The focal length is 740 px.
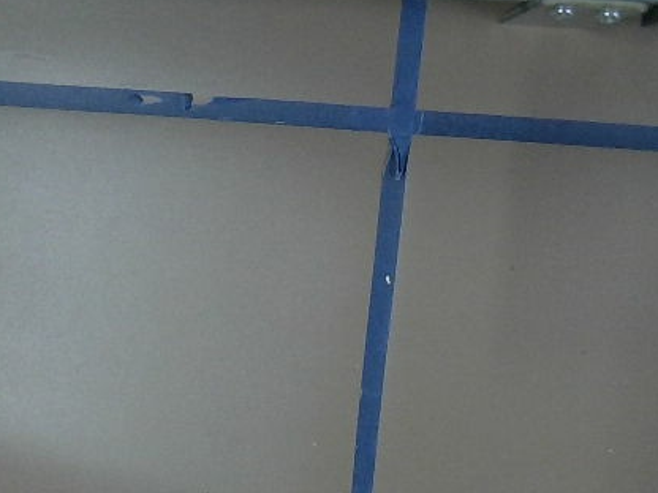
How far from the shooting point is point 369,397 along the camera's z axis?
1.105 ft

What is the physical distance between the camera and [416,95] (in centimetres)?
30.9

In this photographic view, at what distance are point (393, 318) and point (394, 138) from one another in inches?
3.12

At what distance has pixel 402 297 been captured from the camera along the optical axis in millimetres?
327

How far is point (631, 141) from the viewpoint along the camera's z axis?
0.31m

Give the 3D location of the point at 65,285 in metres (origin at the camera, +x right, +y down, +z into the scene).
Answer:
(-0.119, 0.017, 0.330)

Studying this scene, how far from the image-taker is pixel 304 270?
1.068 ft

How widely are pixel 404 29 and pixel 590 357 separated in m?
0.17

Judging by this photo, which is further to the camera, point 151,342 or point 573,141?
point 151,342

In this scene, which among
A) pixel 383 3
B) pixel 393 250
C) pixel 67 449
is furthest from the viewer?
pixel 67 449

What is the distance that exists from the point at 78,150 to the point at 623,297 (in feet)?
0.81

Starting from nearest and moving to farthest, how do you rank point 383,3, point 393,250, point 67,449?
point 383,3 < point 393,250 < point 67,449

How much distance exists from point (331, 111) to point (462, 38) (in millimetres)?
60

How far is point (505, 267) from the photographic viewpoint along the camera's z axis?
0.32 m

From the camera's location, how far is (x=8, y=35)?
0.31 metres

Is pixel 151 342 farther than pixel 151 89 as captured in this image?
Yes

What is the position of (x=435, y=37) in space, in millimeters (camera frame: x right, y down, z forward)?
(43, -84, 304)

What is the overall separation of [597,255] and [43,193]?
0.793 ft

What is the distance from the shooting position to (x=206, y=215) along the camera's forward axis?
321 millimetres

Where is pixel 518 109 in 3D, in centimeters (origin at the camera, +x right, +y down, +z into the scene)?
(7.8, -5.6, 30.9)

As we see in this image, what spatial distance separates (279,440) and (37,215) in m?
0.15

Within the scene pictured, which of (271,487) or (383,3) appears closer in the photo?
(383,3)

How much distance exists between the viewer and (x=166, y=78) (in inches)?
12.19
